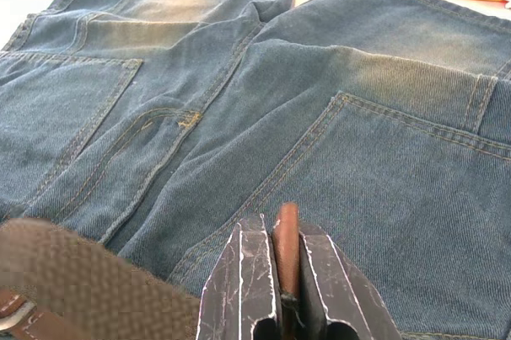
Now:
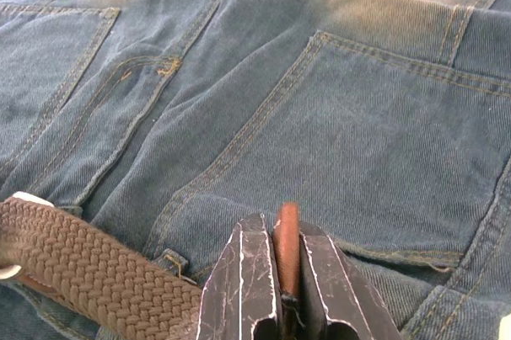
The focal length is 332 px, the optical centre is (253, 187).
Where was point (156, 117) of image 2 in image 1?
[174, 169]
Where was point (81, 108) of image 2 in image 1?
[99, 155]
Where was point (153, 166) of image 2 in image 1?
[167, 220]
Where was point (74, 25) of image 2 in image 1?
[97, 74]
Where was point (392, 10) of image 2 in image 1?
[414, 75]
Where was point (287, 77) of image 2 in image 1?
[308, 134]
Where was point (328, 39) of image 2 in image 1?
[349, 100]
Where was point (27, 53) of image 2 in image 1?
[52, 98]
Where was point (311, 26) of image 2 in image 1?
[333, 86]
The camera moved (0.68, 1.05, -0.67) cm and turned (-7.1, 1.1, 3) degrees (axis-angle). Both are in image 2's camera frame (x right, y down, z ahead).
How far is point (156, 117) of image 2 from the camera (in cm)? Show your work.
Match in image 1: (174, 169)
Lens distortion: small
Without the rotation = (174, 169) rotated by (7.1, -1.1, -3) degrees = (164, 132)
Disparity in y = 132 - 117 = 15 px
Pixels from centre = 132 - 187 = -55 px
Depth = (focal length · move down - pixels from centre · move ahead) / disparity = (332 · 1.05 - (-55) · (-0.67)) / 15 = (348.6 - 36.85) / 15 = 311.75 / 15 = 20.8 cm
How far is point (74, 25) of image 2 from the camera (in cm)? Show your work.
Match in image 1: (97, 74)
Lens distortion: small
Without the rotation = (97, 74) rotated by (7.1, -1.1, -3) degrees = (74, 34)
Disparity in y = 34 - 25 = 9 px, too small to triangulate
Estimated depth ≈ 28.2 cm
